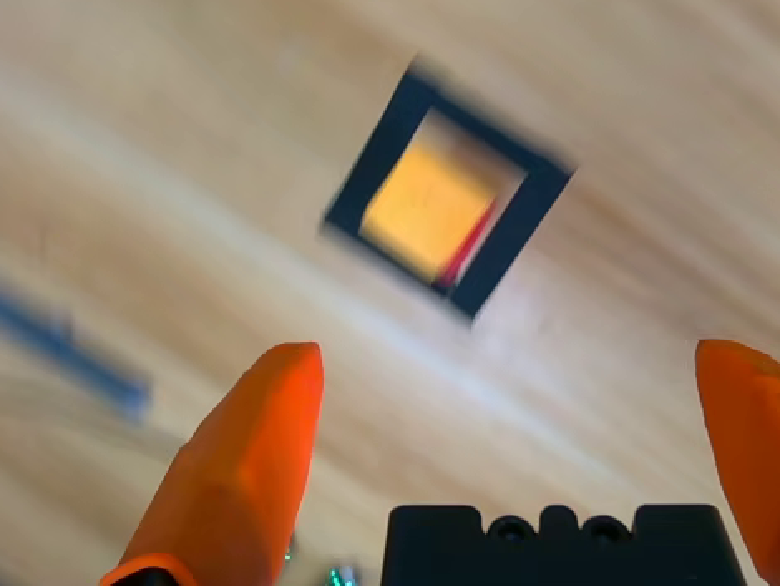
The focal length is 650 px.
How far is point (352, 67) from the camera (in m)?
0.341
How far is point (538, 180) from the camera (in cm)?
34.5
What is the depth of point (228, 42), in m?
0.344
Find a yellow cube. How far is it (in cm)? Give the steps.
Pixel: (427, 209)
Edges: (385, 182), (468, 240)
Size in pixels = √((468 - 385)² + (240 - 182)²) = 101 px
Actual size ≈ 4.3 cm
Distance = focal length × actual size / size in pixels = 650 × 4.3 / 101 = 27.7 cm
